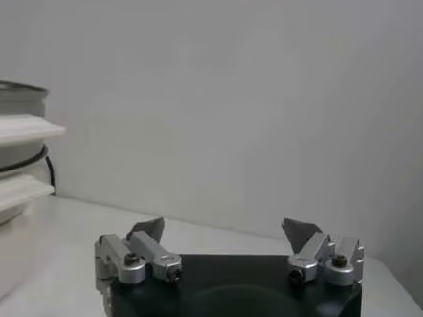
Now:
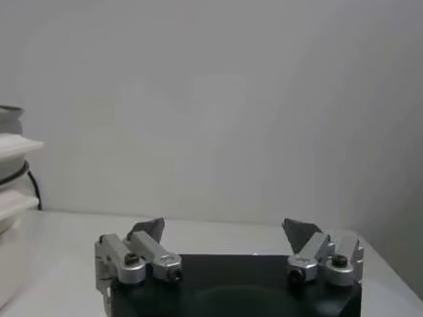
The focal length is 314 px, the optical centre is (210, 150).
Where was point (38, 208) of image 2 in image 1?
[53, 195]
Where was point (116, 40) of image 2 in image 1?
[149, 31]
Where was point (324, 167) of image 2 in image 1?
[354, 186]
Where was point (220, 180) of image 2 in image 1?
[241, 187]
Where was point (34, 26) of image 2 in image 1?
[69, 9]
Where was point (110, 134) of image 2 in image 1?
[133, 127]
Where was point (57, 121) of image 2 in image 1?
[81, 107]
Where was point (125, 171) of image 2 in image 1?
[144, 167]
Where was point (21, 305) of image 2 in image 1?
[23, 296]
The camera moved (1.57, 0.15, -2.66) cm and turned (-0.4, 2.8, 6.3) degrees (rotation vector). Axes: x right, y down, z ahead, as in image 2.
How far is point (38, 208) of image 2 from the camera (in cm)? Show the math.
Match in image 1: (53, 195)
Lens distortion: small
Without the rotation = (53, 195) rotated by (0.4, -2.8, -6.3) degrees = (40, 212)
Parallax in y = 212 - 208 = 4 px, too small to triangulate
Estimated depth ≈ 65.1 cm
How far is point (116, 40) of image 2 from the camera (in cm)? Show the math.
Match in image 1: (149, 31)
Lens distortion: small
Without the rotation = (149, 31) rotated by (0.4, -2.8, -6.3) degrees = (120, 35)
Parallax in y = 35 - 40 = -5 px, too small to triangulate
Estimated depth ≈ 57.8 cm
